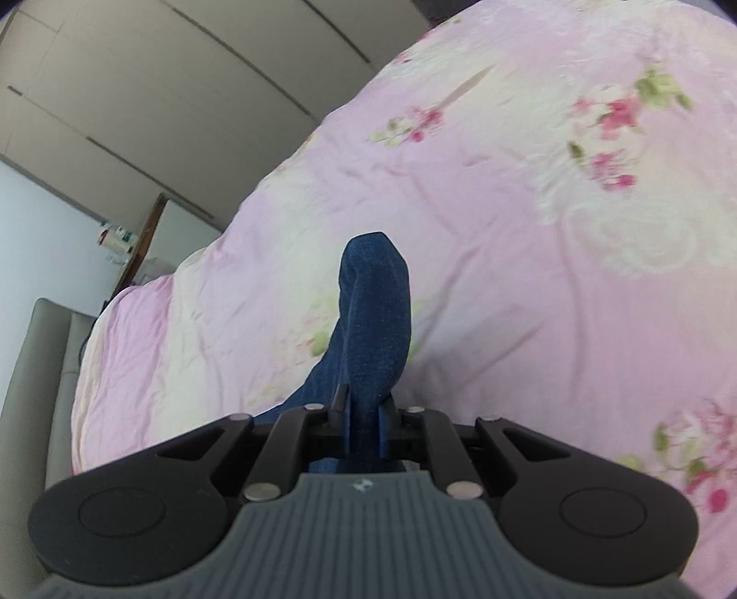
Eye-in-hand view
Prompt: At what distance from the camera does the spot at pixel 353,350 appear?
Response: Approximately 135 mm.

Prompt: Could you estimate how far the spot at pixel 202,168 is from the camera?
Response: Approximately 1720 mm.

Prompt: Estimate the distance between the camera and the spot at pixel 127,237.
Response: Approximately 1459 mm.

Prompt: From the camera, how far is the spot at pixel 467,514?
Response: Approximately 49 mm.

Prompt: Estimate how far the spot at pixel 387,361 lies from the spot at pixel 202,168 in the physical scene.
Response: Approximately 2035 mm.

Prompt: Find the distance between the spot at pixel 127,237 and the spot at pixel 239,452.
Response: Approximately 1889 mm.

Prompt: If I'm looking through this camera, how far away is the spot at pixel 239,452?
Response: Approximately 75 mm.

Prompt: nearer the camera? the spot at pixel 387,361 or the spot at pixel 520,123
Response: The spot at pixel 387,361.

